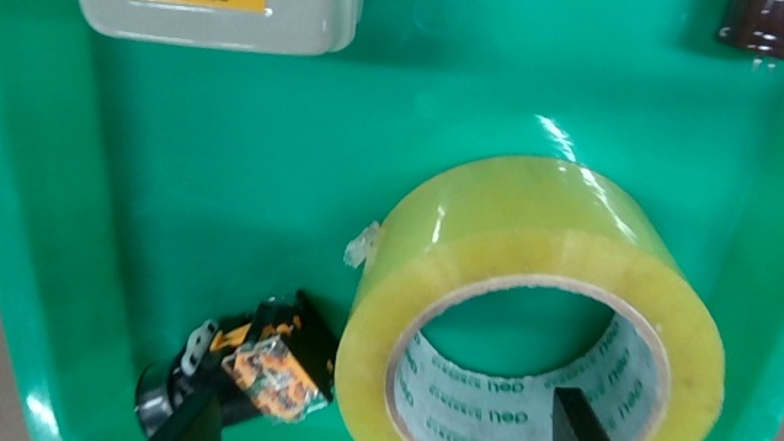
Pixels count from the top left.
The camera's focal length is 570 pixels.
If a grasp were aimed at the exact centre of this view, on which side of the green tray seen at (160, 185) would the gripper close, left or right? right
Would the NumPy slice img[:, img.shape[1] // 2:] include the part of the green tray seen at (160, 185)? no
